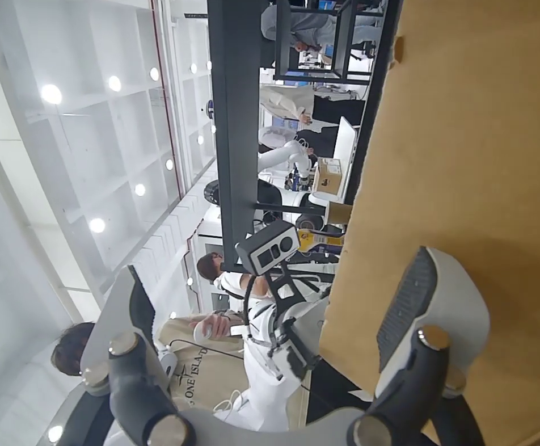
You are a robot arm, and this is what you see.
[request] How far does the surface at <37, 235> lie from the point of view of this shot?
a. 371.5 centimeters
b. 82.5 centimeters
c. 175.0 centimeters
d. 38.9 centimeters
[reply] a
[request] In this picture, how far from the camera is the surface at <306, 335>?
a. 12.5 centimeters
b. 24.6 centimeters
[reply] b
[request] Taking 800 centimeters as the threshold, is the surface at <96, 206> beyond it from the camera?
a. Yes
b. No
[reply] b
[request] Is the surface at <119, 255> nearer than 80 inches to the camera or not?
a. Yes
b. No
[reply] b
